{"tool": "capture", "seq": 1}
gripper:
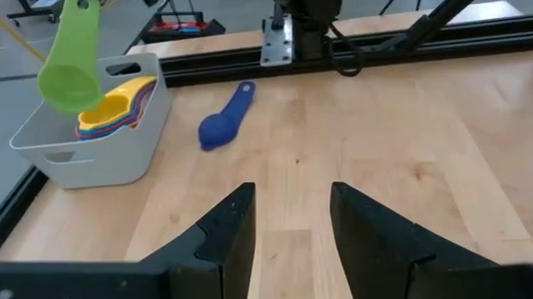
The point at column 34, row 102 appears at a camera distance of 94.4 in.
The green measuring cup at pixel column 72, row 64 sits 12.7 in from the camera.
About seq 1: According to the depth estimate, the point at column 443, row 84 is 17.3 in from the camera.
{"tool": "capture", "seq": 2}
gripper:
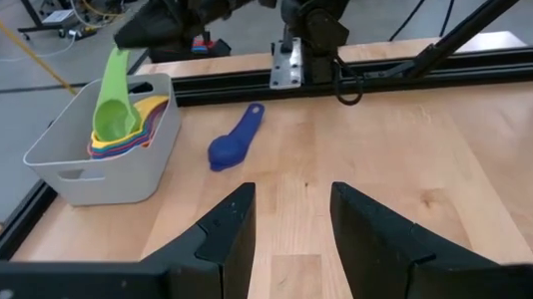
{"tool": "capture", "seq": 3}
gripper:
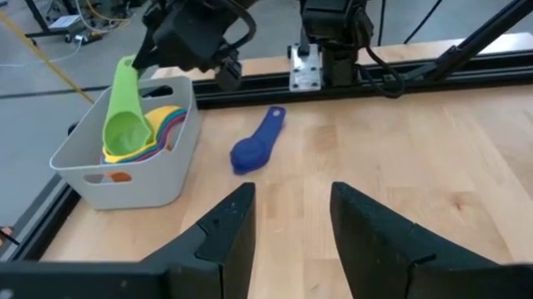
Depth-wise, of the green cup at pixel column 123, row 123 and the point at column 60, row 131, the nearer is the green cup at pixel column 123, row 123.
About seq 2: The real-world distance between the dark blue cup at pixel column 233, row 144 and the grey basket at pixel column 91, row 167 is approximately 6.7 in.
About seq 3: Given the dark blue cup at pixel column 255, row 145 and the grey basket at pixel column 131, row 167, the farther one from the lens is the dark blue cup.
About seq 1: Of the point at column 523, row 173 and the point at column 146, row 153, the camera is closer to the point at column 523, row 173.
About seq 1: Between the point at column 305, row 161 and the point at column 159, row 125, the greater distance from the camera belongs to the point at column 159, row 125.
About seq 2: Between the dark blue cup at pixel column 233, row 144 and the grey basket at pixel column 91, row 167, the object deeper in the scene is the dark blue cup.
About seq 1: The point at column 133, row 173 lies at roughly 15.2 in from the camera.
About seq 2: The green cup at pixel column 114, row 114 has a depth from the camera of 15.5 in.
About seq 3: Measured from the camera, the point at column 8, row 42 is 161.2 in away.
